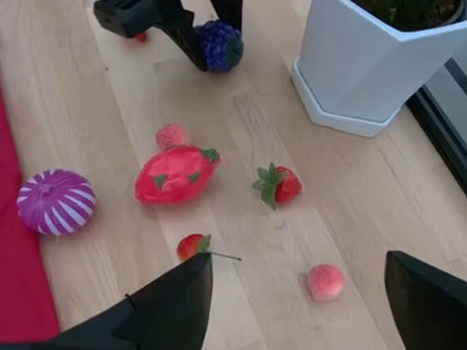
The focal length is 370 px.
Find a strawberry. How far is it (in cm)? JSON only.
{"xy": [279, 185], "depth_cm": 32.4}
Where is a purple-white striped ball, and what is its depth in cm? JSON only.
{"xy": [56, 197], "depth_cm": 27.6}
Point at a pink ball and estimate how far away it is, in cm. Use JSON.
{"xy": [326, 281], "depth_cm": 30.1}
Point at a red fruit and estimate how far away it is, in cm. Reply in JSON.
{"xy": [195, 243], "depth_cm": 30.5}
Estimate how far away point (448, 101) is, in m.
1.579
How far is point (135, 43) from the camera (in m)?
0.396
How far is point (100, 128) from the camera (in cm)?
34.9
